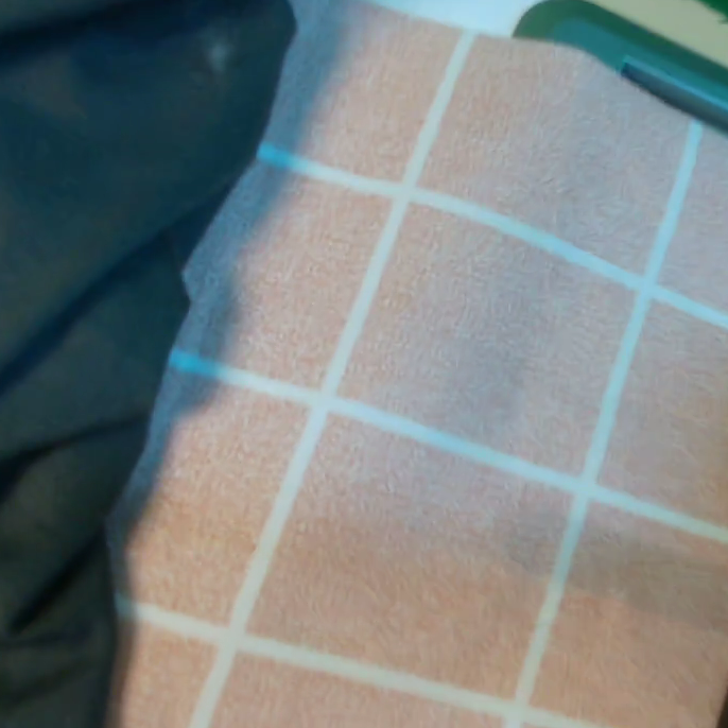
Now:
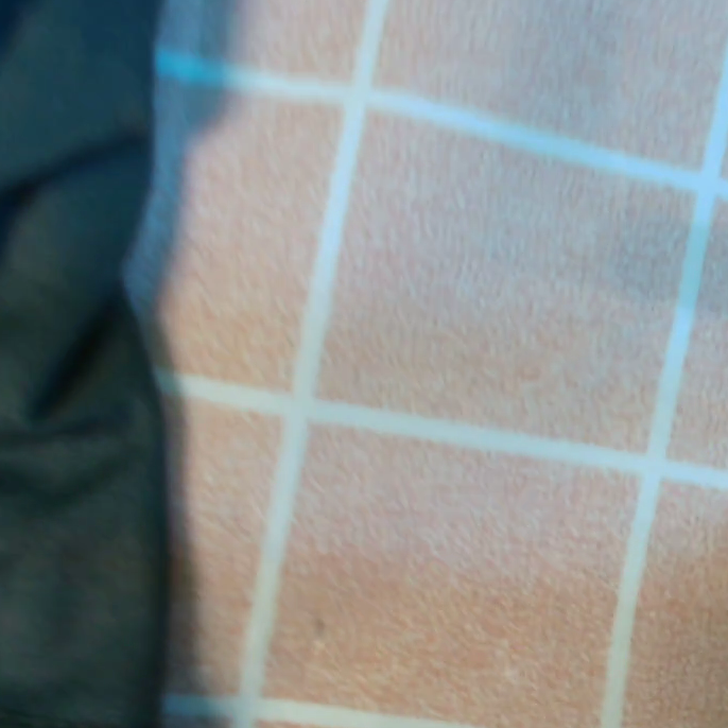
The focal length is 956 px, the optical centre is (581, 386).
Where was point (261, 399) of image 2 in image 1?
[200, 629]
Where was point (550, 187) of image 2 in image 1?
[461, 478]
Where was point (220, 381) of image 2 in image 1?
[169, 611]
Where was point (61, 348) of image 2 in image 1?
[49, 575]
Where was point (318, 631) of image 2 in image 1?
out of view
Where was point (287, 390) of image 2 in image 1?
[224, 623]
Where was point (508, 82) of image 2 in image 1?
[440, 396]
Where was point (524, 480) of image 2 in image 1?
[410, 717]
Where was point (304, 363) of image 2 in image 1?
[241, 602]
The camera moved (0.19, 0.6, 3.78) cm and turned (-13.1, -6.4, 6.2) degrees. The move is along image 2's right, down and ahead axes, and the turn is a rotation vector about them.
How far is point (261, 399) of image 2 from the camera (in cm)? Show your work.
Same point in image 1: (200, 629)
Lens distortion: small
With the camera's turn undone = (200, 629) rotated by (13.1, 6.4, -6.2) degrees = (344, 432)
Disparity in x = 344 - 261 = 83 px
Pixels from centre = 344 - 581 = -237 px
Depth = (focal length * move right - pixels from centre * move ahead) / disparity = (956 * 0.19 - (-237) * 3.78) / 83 = (181.64 - (-895.86)) / 83 = 1077.5 / 83 = 13.0 cm
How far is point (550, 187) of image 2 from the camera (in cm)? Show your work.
Same point in image 1: (461, 478)
Lens distortion: small
With the camera's turn undone = (461, 478) rotated by (13.1, 6.4, -6.2) degrees = (567, 265)
Disparity in y = 265 - 187 = 78 px
Pixels from centre = 265 - 386 = -121 px
Depth = (focal length * move down - pixels from centre * move ahead) / disparity = (956 * 0.6 - (-121) * 3.78) / 78 = (573.6 - (-457.38)) / 78 = 1030.98 / 78 = 13.2 cm
